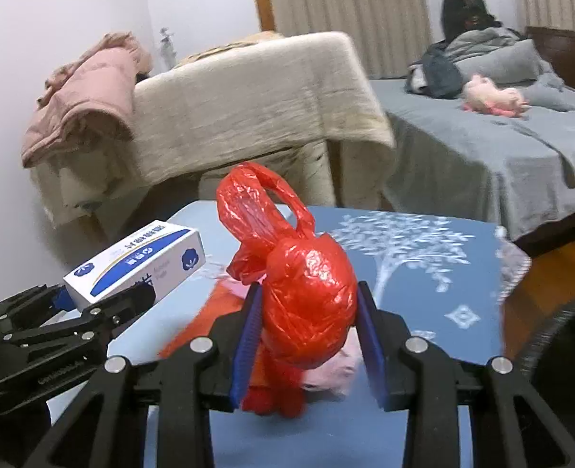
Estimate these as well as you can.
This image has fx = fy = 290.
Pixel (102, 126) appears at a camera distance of 54 centimetres.
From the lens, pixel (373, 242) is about 38 centimetres away.
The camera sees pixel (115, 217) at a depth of 143 centimetres.
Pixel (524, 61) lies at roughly 90 centimetres from the camera.
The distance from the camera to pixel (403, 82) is 174 centimetres.
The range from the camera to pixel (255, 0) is 192 centimetres.
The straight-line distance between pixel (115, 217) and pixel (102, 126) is 106 centimetres.
